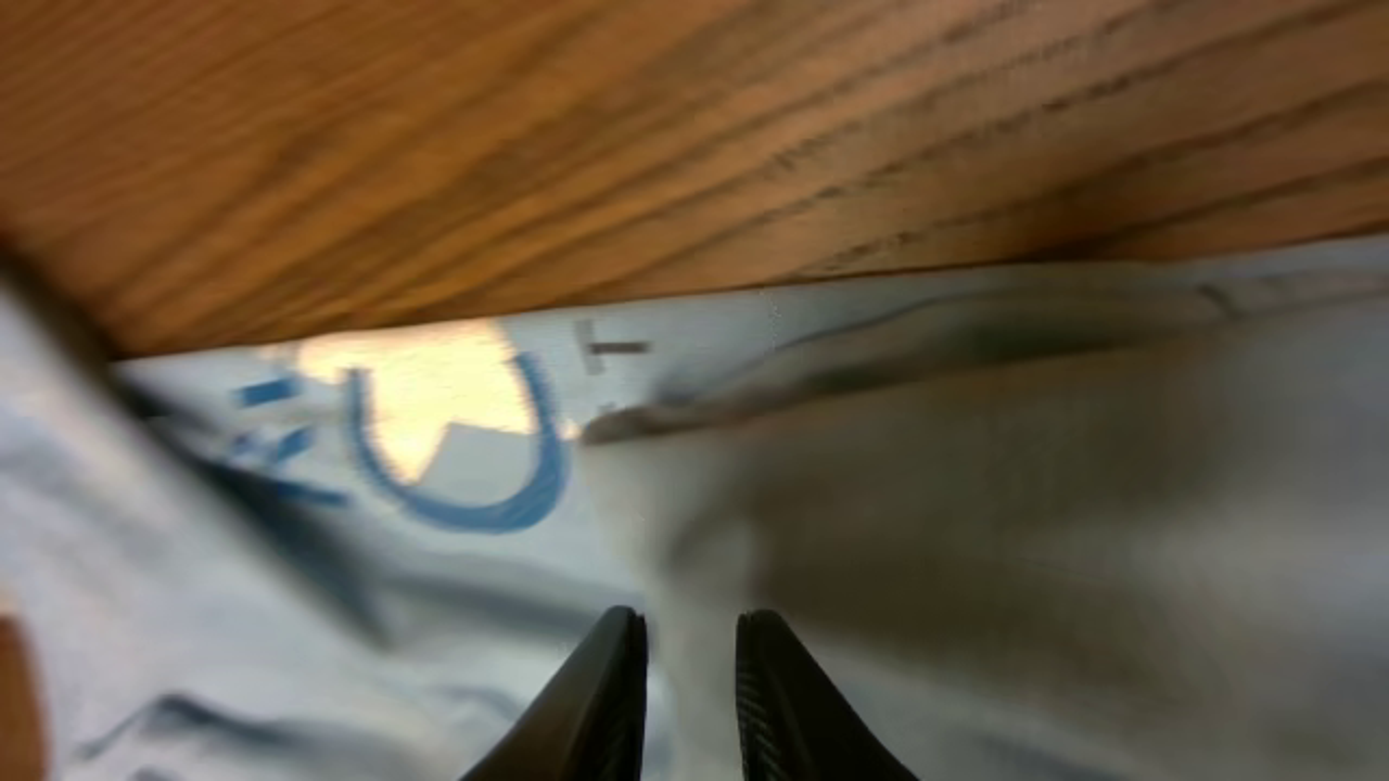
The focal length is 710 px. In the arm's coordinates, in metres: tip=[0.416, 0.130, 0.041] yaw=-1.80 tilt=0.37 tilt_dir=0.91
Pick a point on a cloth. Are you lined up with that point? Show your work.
Cloth: at (1025, 467)
Going straight down, the gripper lands at: (770, 504)
Error right in the picture ≈ 0.044 m
Error up in the picture ≈ 0.013 m
Picture right, in the arm's axes = (cos(yaw), sin(yaw)) = (cos(-1.80), sin(-1.80)) = (-0.227, -0.974)
Picture up, in the arm's axes = (-sin(yaw), cos(yaw)) = (0.974, -0.227)
Move = error right × picture right + error up × picture up = 0.044 × (-0.227, -0.974) + 0.013 × (0.974, -0.227) = (0.003, -0.046) m
New position = tip + move = (0.416, 0.130) + (0.003, -0.046) = (0.419, 0.084) m
Length of the move = √(0.003² + (-0.046)²) = 0.046 m
Lined up (within 0.02 m)? 0.046 ≥ 0.02, so no
